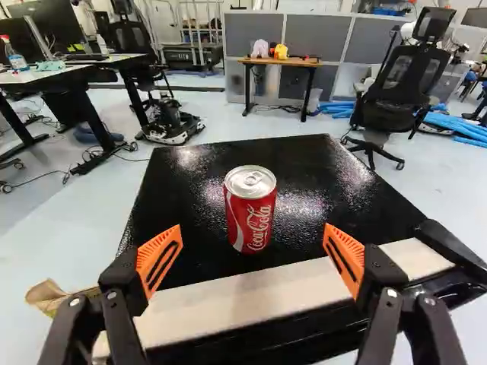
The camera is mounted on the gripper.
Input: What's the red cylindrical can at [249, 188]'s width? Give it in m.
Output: Approx. 0.051 metres
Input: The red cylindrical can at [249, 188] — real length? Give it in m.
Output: Approx. 0.112 metres
